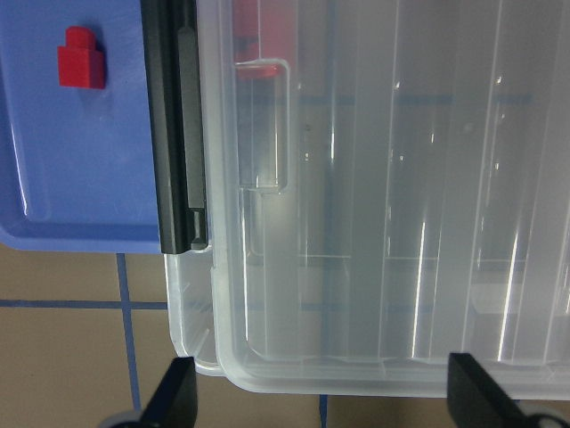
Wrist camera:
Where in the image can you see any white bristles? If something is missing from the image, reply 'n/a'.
n/a
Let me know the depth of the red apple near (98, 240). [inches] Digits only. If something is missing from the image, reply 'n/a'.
n/a
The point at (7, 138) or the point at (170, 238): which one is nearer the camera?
point at (170, 238)
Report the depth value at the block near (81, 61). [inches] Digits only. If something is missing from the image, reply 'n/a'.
15.6
